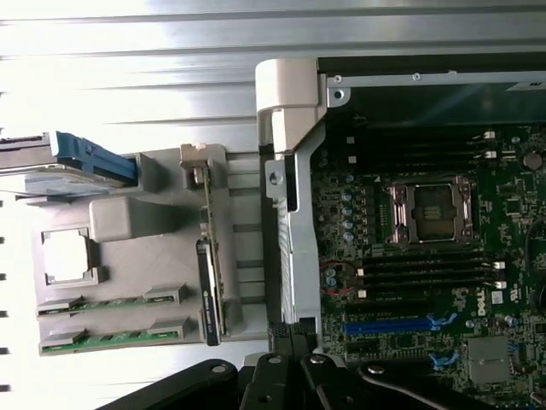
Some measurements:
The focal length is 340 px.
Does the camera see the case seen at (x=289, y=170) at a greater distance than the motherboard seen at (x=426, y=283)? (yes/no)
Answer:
no
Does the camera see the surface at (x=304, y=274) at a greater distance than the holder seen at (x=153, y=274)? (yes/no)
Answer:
no
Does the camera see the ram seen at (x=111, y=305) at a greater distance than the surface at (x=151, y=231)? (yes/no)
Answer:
yes
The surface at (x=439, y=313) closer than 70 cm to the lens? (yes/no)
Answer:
yes
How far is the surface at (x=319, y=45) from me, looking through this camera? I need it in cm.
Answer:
38.2 cm.
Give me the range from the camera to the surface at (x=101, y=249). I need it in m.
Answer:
About 0.358 m.
